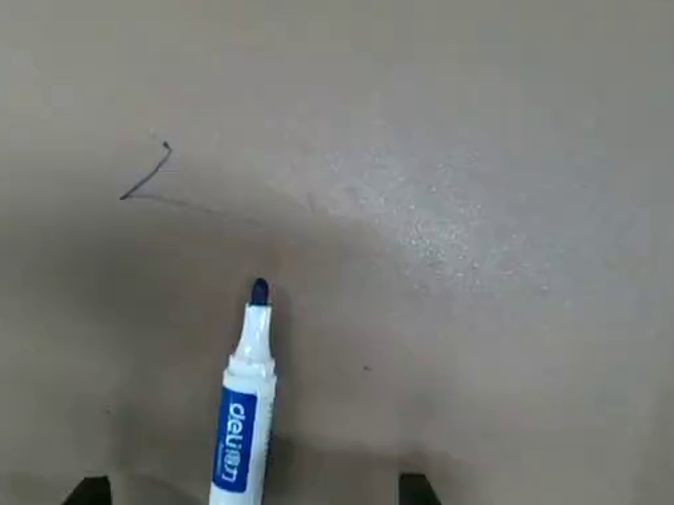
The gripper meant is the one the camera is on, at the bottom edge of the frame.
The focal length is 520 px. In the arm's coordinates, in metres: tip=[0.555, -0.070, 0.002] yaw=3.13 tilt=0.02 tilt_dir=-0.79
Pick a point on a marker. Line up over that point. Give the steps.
Marker: at (236, 433)
Where the gripper would land: (259, 481)
Error right in the picture ≈ -0.005 m
Error up in the picture ≈ 0.020 m
Picture right, in the arm's axes = (cos(yaw), sin(yaw)) = (cos(3.13), sin(3.13)) = (-1.000, 0.012)
Picture up, in the arm's axes = (-sin(yaw), cos(yaw)) = (-0.012, -1.000)
Move = error right · picture right + error up · picture up = -0.005 · (-1.000, 0.012) + 0.020 · (-0.012, -1.000) = (0.005, -0.020) m
Goal = tip + move = (0.555, -0.070) + (0.005, -0.020) = (0.560, -0.090) m
Length of the move = √(0.005² + (-0.020)²) = 0.021 m
Already lined up (within 0.02 m)? 0.021 ≥ 0.02, so no
